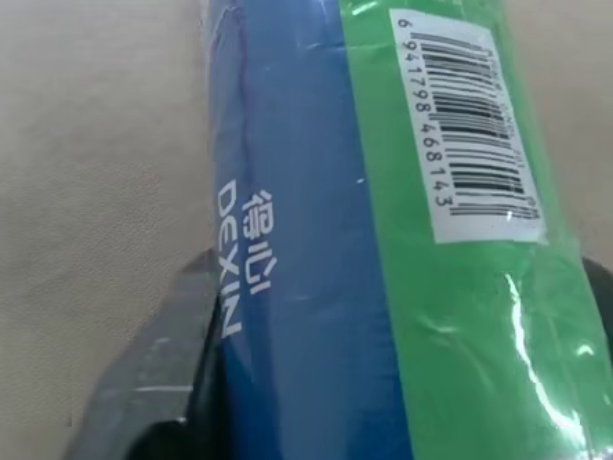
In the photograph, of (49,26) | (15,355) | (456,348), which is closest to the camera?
(456,348)

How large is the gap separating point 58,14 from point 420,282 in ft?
0.361

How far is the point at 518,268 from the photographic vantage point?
6.1cm

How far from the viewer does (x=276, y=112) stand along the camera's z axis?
7.3 cm

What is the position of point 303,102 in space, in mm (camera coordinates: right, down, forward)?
(0, -16, 71)

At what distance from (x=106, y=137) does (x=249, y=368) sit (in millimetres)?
67

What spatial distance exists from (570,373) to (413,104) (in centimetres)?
3.6

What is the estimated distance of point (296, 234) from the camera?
6.6 centimetres

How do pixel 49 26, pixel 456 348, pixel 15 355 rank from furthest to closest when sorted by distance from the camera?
pixel 49 26 > pixel 15 355 > pixel 456 348

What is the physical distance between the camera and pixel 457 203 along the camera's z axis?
0.205 feet

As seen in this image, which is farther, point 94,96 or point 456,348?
point 94,96

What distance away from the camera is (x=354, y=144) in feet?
0.215

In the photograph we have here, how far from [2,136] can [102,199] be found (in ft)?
0.087

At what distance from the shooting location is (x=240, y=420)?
0.213 ft

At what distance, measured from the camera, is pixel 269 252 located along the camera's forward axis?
68 mm

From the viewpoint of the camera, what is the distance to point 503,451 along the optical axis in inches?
2.20

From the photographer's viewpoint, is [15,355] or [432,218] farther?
[15,355]

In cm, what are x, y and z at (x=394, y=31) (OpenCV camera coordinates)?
(1.1, -2.6, 7.0)

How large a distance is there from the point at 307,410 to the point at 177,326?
21mm

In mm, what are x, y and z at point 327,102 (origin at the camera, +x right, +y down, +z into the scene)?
(3, -16, 69)

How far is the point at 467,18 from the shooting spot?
0.246ft

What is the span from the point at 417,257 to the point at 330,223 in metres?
0.011

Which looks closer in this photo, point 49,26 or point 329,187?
point 329,187
